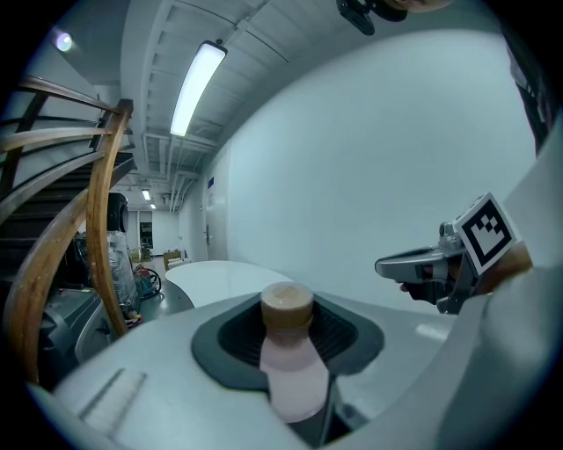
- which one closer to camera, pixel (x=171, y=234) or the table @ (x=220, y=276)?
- the table @ (x=220, y=276)
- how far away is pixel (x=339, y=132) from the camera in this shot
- approx. 52.0 centimetres
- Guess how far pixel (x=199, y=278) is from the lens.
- approx. 69.9 centimetres
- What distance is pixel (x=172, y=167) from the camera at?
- approx. 199.3 centimetres
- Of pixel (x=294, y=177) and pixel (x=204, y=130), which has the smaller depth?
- pixel (x=294, y=177)
